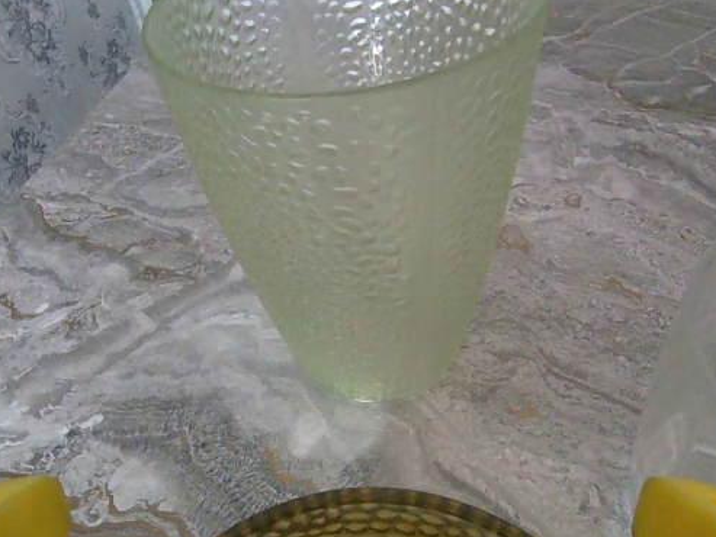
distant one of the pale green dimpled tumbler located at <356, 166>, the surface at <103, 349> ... the surface at <103, 349>
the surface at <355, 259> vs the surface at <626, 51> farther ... the surface at <626, 51>
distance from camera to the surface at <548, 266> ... 21.2cm
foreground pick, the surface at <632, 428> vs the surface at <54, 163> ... the surface at <632, 428>
